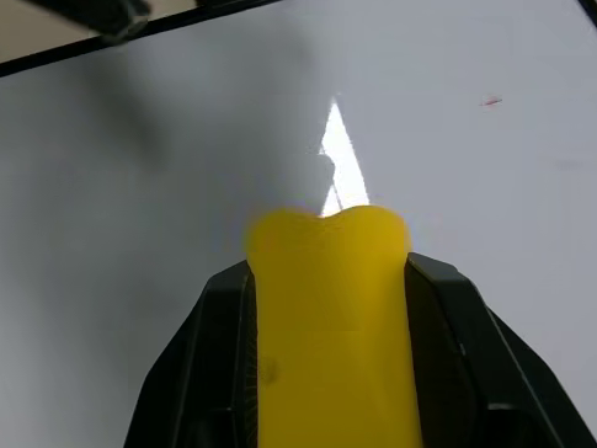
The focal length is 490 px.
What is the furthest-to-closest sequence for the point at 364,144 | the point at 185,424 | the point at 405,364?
the point at 364,144, the point at 405,364, the point at 185,424

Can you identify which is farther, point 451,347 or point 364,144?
point 364,144

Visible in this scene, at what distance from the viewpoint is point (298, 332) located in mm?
84

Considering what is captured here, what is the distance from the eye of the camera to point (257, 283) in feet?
0.297

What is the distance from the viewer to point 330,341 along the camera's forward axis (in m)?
0.083

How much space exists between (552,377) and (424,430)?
22 mm

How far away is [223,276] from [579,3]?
0.153 metres

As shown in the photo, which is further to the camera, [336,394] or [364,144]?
[364,144]

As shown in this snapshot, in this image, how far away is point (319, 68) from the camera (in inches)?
6.24

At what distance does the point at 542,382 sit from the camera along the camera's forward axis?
0.214 feet

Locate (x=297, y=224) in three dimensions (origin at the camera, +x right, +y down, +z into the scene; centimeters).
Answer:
(0.0, 0.0, 9.6)

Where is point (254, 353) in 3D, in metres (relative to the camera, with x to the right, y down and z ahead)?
(-0.007, 0.021, 0.077)

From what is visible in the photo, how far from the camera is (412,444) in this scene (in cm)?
7.5

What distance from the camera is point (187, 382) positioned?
0.064m

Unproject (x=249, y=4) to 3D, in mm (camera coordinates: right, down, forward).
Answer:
(-17, -74, 162)

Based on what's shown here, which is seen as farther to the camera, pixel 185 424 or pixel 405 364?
pixel 405 364

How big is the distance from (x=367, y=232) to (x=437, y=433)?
3.8 centimetres

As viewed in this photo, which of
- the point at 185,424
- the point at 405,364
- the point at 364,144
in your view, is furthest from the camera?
the point at 364,144

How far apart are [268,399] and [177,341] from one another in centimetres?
1.8

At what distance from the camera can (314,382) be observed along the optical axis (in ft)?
0.260

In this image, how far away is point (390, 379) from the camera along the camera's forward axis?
0.081 meters

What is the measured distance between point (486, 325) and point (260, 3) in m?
0.133

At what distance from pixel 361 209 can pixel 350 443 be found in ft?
0.145
